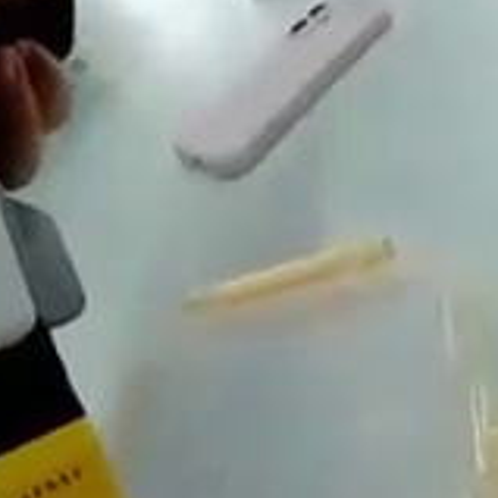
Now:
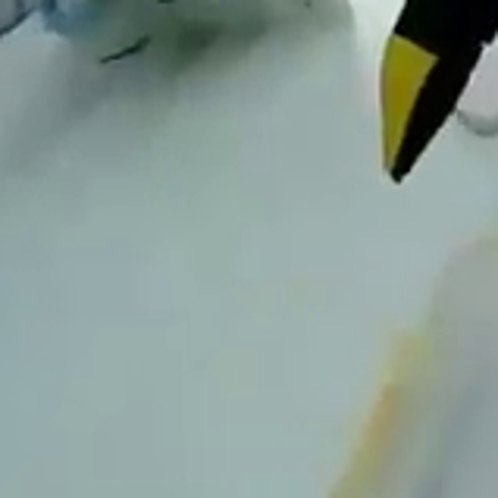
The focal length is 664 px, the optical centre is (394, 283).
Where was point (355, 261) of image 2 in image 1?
[124, 376]
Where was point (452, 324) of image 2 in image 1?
[219, 420]
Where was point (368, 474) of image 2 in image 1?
out of view
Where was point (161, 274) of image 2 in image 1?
out of view
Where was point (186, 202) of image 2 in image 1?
out of view
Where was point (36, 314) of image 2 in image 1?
out of view
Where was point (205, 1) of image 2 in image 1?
out of view
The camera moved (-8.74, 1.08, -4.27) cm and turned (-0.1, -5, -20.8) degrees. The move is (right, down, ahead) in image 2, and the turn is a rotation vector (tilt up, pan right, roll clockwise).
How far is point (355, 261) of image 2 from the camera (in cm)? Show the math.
Same point in image 1: (124, 376)
Lens distortion: too large to triangulate
Estimated depth ≈ 34.2 cm
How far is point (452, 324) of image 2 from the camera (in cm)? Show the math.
Same point in image 1: (219, 420)
Lens distortion: too large to triangulate
Estimated depth ≈ 29.8 cm
